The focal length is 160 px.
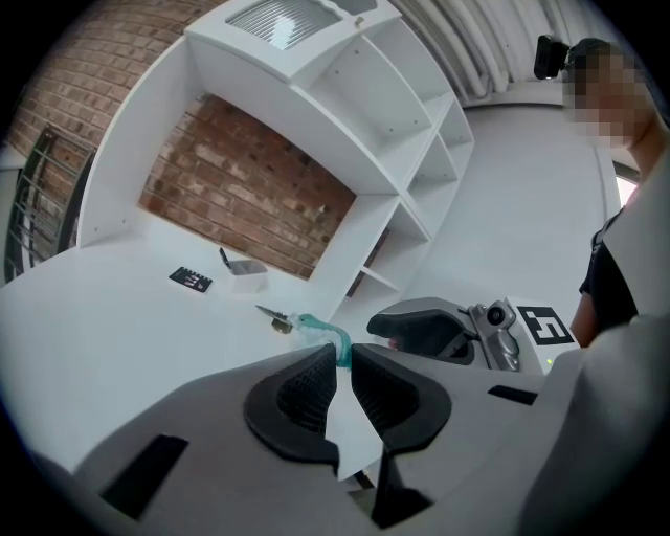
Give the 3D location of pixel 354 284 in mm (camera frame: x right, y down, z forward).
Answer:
(80, 91, 838)

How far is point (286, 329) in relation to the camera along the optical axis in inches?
15.92

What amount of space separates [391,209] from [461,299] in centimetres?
54.7

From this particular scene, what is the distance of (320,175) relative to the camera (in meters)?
0.608

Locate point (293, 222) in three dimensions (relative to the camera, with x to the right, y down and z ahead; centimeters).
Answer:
(-19.1, -18.7, 63.3)

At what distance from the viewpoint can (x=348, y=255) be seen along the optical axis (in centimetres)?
52.4

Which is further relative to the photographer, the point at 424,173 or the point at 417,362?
the point at 424,173

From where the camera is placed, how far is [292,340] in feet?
1.262

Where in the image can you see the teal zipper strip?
(318,325)

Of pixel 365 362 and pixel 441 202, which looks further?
pixel 441 202

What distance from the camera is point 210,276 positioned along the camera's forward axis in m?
0.395

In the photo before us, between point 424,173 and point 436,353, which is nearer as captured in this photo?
point 436,353

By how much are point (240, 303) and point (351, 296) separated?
548 millimetres

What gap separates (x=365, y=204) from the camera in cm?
55.6

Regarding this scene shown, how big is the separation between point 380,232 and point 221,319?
47.5 centimetres

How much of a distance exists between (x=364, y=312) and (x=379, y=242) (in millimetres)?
365

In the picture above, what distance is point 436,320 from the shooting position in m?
0.139

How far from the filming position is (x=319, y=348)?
0.330 feet
